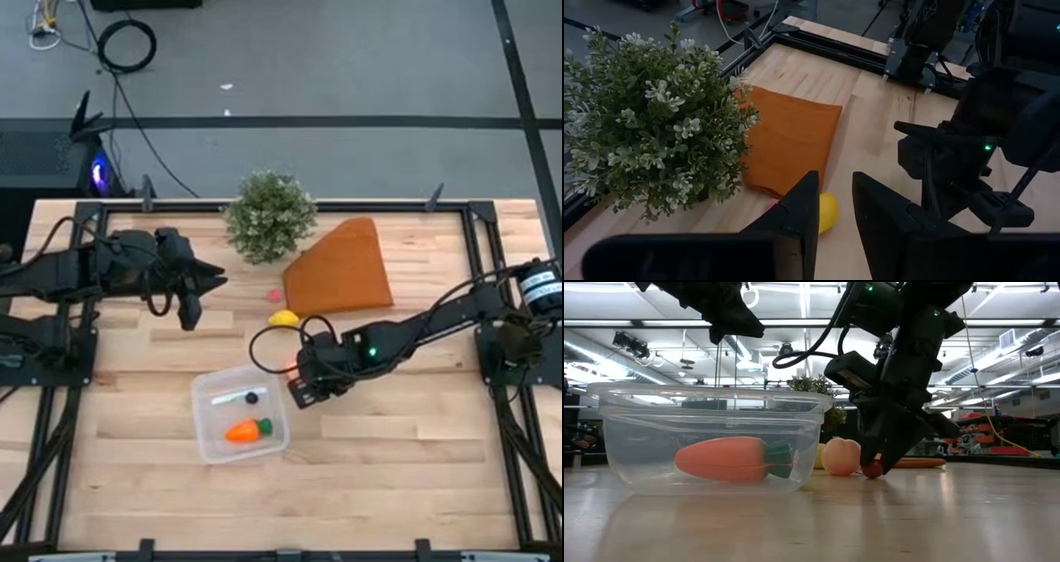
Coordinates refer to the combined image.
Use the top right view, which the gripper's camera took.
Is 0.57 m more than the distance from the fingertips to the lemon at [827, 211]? Yes.
